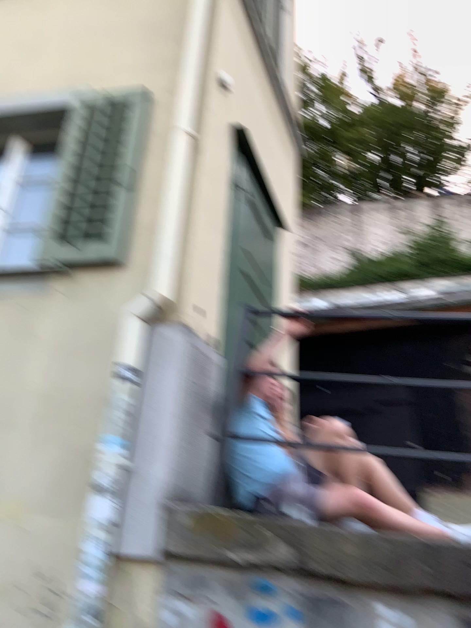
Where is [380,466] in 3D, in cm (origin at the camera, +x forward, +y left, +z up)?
(292, -81, -89)

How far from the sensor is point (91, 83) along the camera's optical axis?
3424mm

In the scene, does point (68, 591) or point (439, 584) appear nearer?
point (439, 584)

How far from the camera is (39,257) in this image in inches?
109

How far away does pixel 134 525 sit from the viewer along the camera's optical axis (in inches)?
80.0

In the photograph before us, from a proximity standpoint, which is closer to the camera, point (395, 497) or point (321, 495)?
point (321, 495)

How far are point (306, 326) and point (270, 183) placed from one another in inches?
72.3

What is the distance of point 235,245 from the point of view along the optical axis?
3.16m

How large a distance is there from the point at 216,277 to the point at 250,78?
1963mm

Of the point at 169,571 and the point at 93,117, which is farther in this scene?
the point at 93,117

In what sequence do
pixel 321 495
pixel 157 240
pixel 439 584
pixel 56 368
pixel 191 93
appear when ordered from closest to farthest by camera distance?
pixel 439 584
pixel 321 495
pixel 56 368
pixel 157 240
pixel 191 93

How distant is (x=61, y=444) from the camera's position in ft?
7.52

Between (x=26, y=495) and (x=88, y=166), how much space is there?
1.77m

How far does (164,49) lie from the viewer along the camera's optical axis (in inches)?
135

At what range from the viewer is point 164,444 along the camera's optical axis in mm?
2148

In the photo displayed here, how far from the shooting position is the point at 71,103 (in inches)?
132

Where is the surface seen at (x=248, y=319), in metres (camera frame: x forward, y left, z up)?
(2.57, -0.06, -0.06)

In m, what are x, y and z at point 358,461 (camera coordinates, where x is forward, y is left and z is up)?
(2.72, -0.64, -0.80)

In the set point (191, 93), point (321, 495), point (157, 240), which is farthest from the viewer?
point (191, 93)

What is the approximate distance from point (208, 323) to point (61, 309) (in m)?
0.74

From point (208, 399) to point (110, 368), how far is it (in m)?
0.48

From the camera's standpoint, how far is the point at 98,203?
9.27 ft

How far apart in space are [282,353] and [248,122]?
1.95 metres
